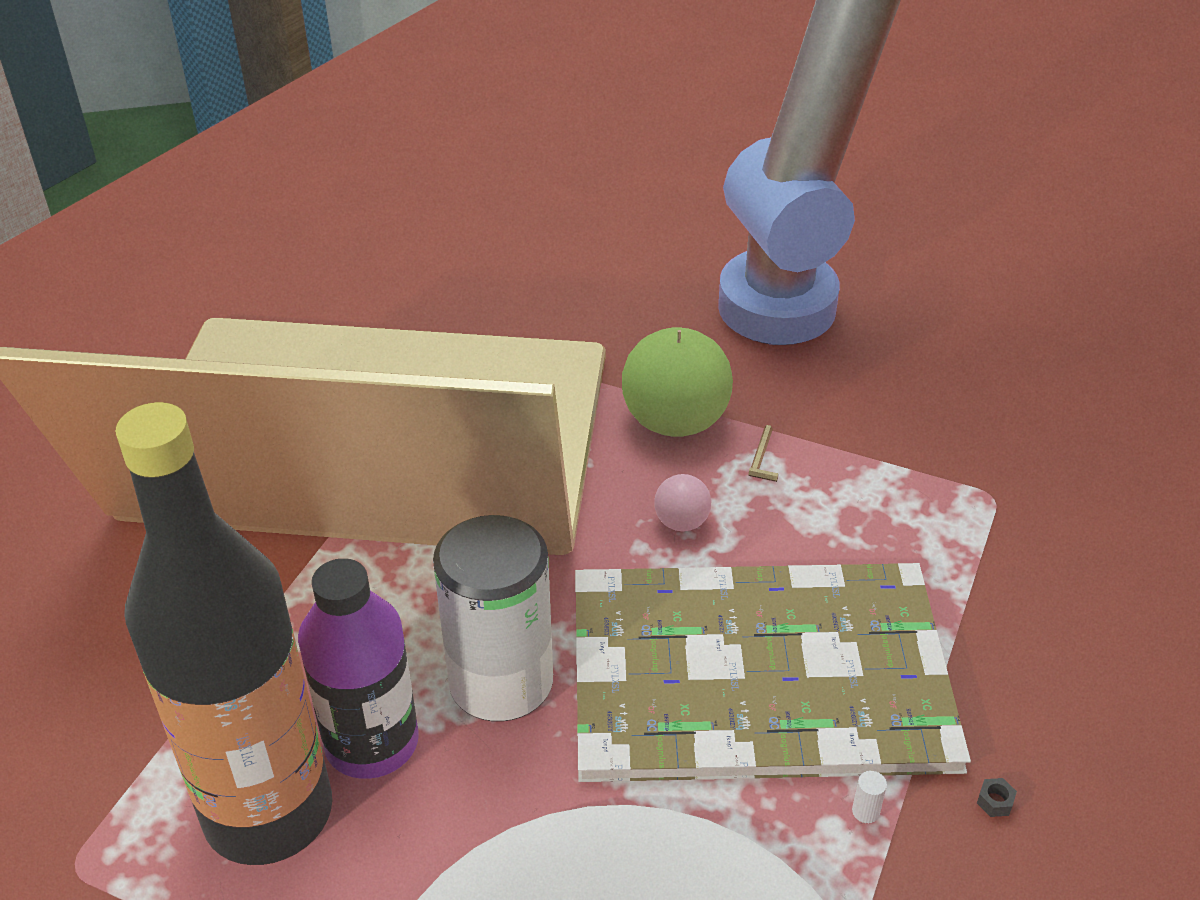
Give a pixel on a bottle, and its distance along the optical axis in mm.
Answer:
[357,673], 753 mm

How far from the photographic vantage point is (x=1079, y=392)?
1078 mm

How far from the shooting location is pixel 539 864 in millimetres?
766

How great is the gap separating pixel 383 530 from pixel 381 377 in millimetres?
197

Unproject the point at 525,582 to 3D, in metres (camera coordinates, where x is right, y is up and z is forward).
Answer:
(-0.042, -0.075, 0.774)

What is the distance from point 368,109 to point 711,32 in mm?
397

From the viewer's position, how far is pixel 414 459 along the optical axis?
2.789 ft

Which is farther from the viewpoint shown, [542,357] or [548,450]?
[542,357]

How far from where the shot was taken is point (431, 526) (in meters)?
0.933

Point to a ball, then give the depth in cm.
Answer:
[682, 502], 94.1 cm

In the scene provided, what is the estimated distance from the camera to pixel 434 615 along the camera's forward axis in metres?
0.913

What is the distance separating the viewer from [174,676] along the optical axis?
66.3cm

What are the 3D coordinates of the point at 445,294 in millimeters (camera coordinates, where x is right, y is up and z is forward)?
(-132, 133, 1174)

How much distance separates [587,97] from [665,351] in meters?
0.519

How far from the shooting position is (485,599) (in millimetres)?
768

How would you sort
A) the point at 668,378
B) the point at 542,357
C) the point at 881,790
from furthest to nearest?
1. the point at 542,357
2. the point at 668,378
3. the point at 881,790

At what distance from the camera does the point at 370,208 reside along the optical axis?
1.272 meters

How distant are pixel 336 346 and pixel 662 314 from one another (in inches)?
10.62
